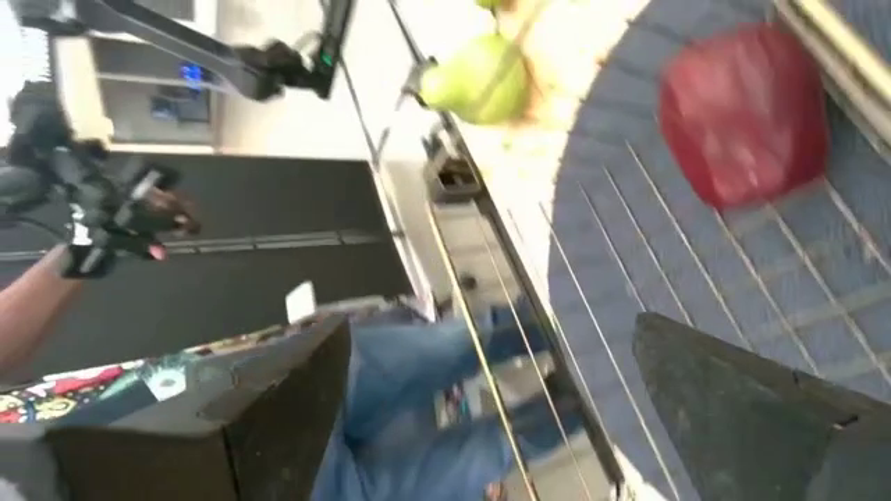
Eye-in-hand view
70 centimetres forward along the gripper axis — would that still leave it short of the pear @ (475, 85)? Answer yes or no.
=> no
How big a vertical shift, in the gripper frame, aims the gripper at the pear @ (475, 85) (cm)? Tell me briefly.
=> It's 6 centimetres up.
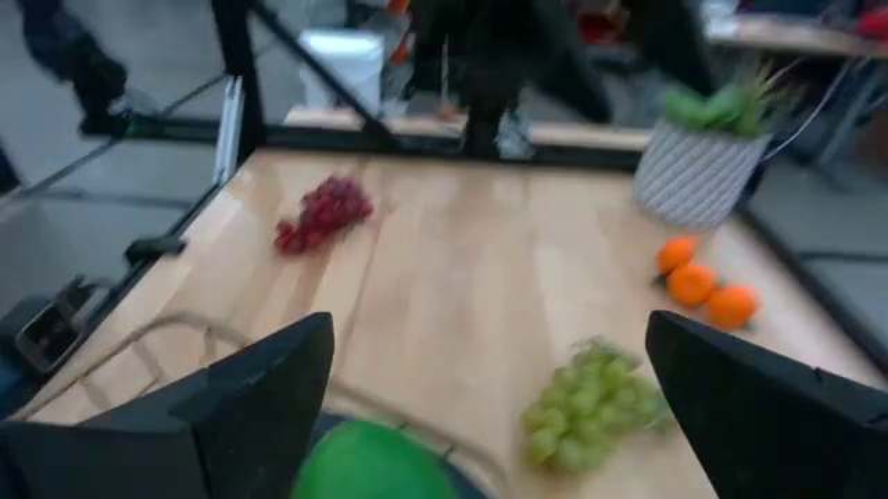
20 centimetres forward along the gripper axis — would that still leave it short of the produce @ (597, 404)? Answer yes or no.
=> no
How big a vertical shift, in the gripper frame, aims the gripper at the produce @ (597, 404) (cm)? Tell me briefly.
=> It's 16 centimetres down.
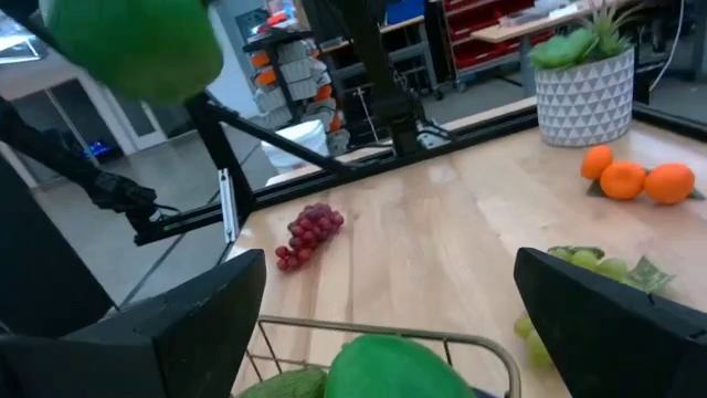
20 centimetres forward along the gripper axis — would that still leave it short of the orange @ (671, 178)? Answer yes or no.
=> yes
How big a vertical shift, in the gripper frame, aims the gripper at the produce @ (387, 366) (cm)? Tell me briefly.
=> It's 7 centimetres down.
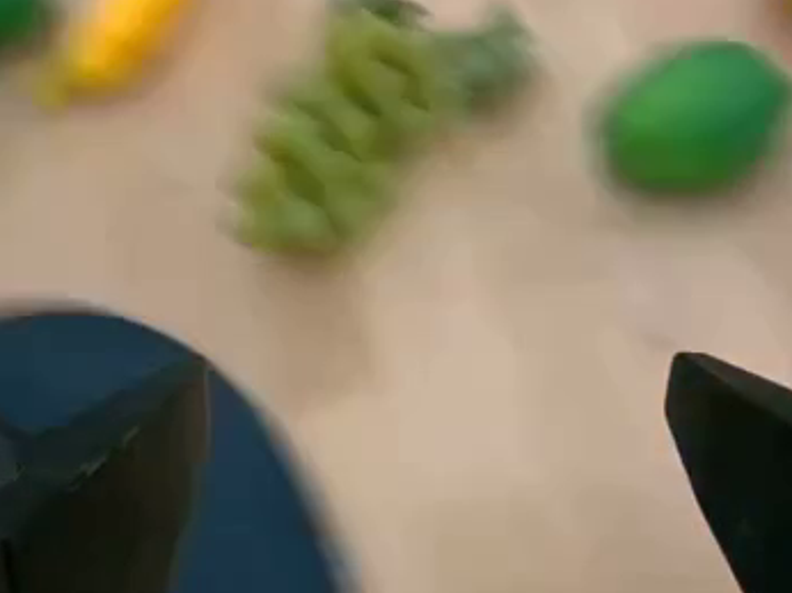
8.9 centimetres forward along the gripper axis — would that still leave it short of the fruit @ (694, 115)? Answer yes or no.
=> yes
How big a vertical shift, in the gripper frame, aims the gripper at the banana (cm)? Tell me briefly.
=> It's 3 centimetres up.
